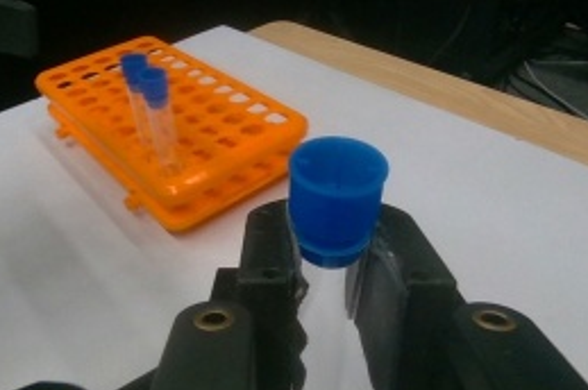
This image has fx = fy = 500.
Before I go further, how long is the blue cap near (339, 166)?
0.019m
For a two-finger grasp, how wide is the blue cap near (339, 166)?
0.013m
Judging from the image, how far is the blue cap near (339, 166) from the orange plastic tray near (241, 132)?
0.283m
